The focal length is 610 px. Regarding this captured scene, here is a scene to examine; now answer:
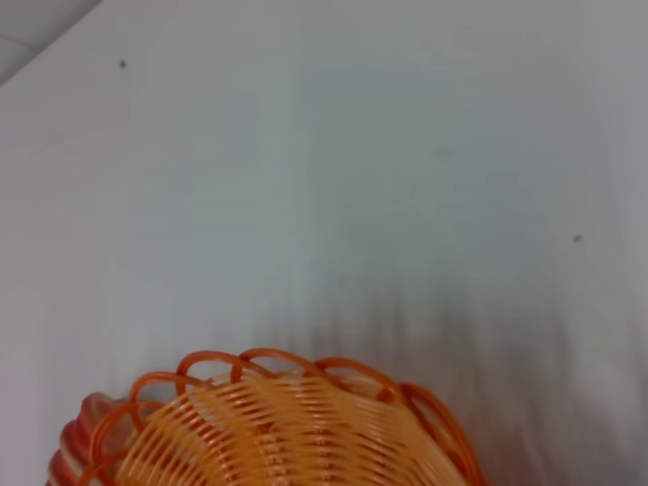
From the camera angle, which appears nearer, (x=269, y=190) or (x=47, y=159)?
(x=269, y=190)

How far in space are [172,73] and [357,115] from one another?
14.6cm

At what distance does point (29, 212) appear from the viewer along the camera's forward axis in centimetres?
44.5

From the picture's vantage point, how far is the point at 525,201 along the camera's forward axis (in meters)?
0.205

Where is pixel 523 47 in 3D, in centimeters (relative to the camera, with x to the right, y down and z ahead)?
(6.7, -6.8, 21.4)

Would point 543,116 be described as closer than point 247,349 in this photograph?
Yes

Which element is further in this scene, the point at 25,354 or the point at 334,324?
the point at 25,354

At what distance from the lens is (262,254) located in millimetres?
285

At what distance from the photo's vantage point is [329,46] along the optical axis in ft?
0.900

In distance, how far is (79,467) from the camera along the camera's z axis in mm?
284

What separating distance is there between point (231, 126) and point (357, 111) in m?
0.082

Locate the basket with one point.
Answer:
[285,430]

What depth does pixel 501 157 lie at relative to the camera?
21.3 cm

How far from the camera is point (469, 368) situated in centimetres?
21.0

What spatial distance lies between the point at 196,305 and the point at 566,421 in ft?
0.614

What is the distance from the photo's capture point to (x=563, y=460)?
0.613ft

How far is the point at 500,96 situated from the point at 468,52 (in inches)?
0.93

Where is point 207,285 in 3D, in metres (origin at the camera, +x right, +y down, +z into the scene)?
(-0.062, 0.020, 0.308)
